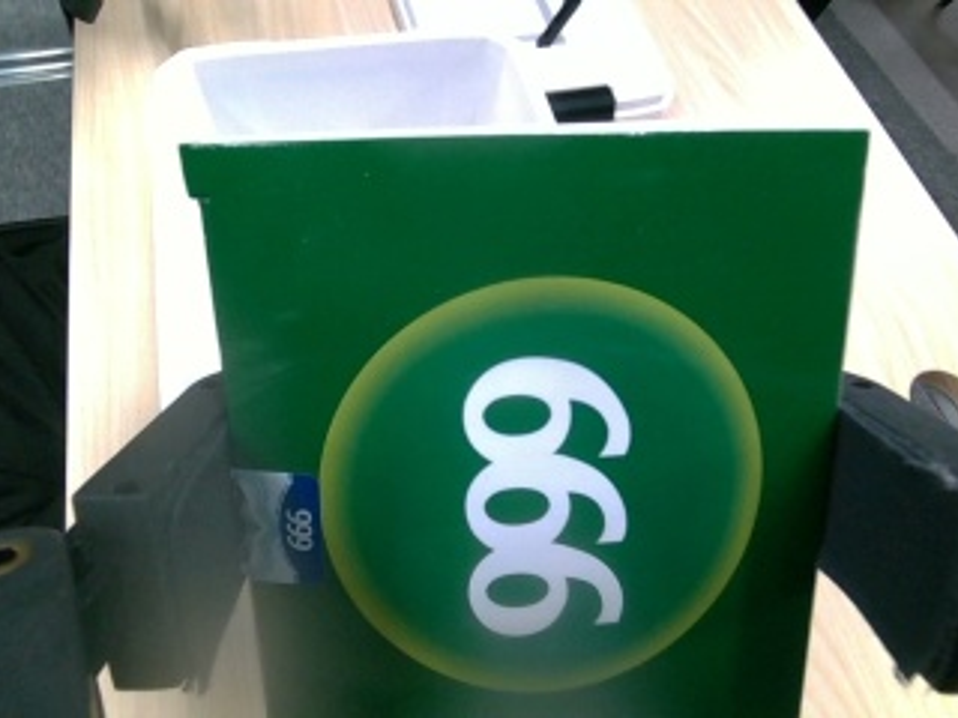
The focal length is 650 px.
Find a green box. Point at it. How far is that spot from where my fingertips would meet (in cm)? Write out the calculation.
Where the fingertips would meet: at (517, 396), depth ≈ 11.2 cm
Green box: at (531, 312), depth ≈ 7.3 cm
Ahead = object depth − fingertip depth = 7.3 − 11.2 = -3.9 cm
Right of the fingertips ≈ -0.1 cm
Down from the fingertips ≈ -1.2 cm
Total distance = √(ahead² + right² + down²) = √((-3.9)² + (-0.1)² + (-1.2)²) = 4.1 cm
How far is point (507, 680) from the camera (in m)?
0.09
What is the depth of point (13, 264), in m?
0.48
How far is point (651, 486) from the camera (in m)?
0.08
